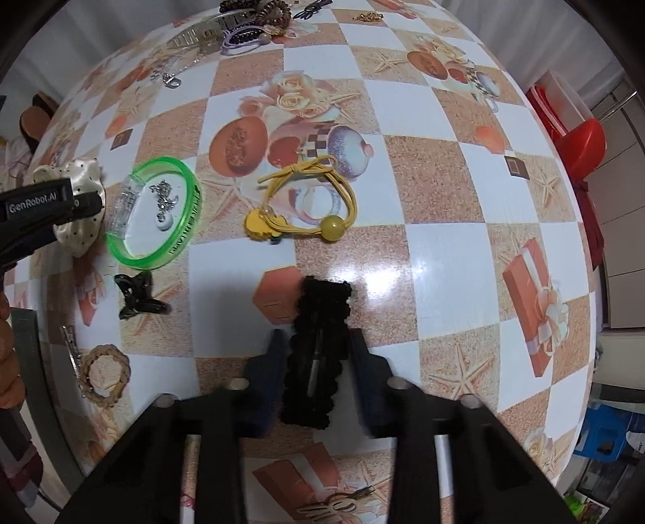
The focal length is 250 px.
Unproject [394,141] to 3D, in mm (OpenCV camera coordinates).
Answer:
(53, -90, 144)

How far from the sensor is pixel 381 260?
0.13m

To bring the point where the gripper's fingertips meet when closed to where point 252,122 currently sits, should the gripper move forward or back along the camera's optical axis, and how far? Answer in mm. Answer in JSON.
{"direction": "forward", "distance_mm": 19}

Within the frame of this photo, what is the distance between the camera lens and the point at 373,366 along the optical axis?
0.09m

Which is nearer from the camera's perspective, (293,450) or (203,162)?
(293,450)

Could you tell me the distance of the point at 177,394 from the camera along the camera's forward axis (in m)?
0.12

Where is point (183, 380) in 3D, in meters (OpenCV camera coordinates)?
(-0.080, 0.064, 0.124)

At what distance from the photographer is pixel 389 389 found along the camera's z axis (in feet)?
0.25

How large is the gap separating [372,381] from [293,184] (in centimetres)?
11.4

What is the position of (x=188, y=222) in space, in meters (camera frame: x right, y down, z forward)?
(-0.074, -0.030, 0.128)

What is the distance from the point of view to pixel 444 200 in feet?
0.45

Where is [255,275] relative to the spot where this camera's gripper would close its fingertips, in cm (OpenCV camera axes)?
(-3.4, -3.6, 0.4)

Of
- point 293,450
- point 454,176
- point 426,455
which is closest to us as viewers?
point 426,455

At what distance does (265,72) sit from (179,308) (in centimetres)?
20.0

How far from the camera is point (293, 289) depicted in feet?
0.43

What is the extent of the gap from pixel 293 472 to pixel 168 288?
0.14 metres

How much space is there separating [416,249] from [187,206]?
134 millimetres

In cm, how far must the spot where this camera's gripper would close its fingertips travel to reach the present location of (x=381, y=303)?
4.0

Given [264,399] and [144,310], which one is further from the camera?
[144,310]

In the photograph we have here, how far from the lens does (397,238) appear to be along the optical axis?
0.443 ft

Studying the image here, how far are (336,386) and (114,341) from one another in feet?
0.50

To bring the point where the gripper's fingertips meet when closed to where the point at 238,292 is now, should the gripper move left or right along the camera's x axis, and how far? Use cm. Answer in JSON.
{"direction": "left", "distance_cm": 4.3}

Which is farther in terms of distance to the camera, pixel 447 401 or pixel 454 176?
pixel 454 176

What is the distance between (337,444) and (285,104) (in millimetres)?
229

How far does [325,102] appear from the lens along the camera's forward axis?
15.0cm

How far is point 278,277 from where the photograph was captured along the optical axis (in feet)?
0.43

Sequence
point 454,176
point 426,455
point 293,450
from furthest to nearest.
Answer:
point 454,176 > point 293,450 > point 426,455
